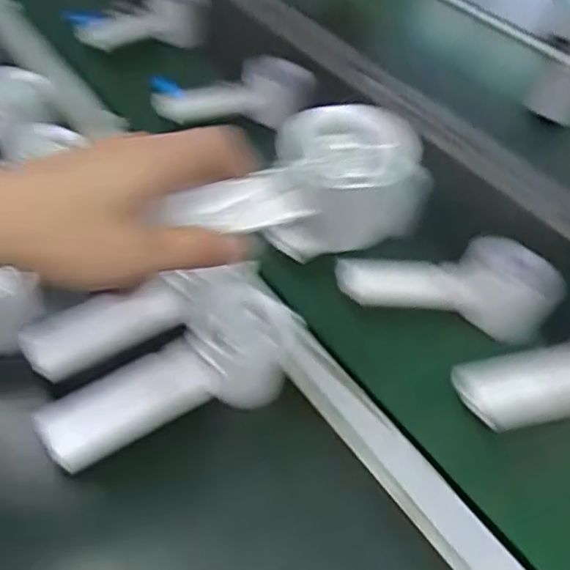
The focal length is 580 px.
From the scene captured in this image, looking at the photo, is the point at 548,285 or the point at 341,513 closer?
the point at 548,285

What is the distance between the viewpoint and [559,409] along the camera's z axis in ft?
1.342

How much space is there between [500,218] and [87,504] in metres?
0.451

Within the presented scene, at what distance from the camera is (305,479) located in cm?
50.8

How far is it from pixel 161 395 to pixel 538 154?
765 millimetres

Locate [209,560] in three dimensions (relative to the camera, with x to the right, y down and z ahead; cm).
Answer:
(-6.8, 24.7, 52.2)

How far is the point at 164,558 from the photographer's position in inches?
20.42

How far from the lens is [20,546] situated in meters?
0.484

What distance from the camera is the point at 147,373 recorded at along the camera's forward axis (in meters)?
0.362

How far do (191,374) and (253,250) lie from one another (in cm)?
11.2

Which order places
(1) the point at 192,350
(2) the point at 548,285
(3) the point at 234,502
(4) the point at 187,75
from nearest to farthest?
(1) the point at 192,350 < (2) the point at 548,285 < (3) the point at 234,502 < (4) the point at 187,75

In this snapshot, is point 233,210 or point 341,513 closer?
point 233,210

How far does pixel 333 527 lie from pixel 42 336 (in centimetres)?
30.9

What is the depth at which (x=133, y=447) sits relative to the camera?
0.474 meters

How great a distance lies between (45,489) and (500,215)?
0.465 m

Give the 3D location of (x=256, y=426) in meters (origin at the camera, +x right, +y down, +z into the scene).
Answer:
(-0.023, 0.116, 0.477)

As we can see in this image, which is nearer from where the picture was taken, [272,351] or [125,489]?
[272,351]

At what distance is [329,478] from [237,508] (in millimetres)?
86

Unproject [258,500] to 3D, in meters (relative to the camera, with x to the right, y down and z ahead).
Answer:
(-0.024, 0.192, 0.516)

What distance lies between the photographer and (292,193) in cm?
29.0

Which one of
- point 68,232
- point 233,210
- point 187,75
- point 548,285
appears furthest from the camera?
point 187,75

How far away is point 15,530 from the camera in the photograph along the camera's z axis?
478 millimetres

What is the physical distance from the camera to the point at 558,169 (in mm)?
932
